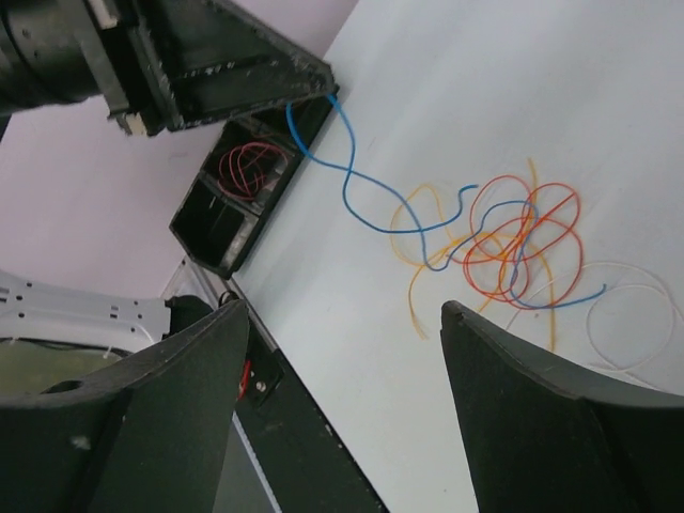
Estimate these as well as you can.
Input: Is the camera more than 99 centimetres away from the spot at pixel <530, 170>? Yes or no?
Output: no
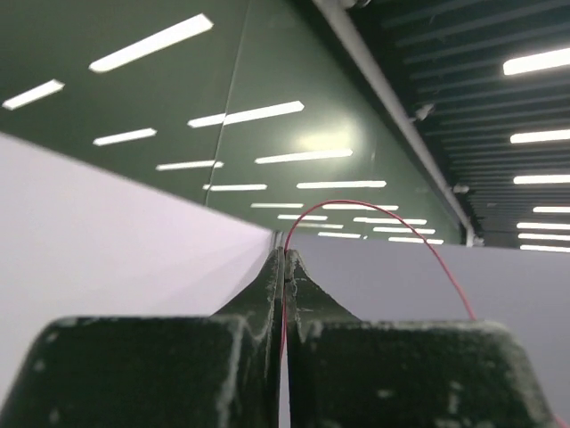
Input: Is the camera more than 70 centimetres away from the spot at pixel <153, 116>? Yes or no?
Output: yes
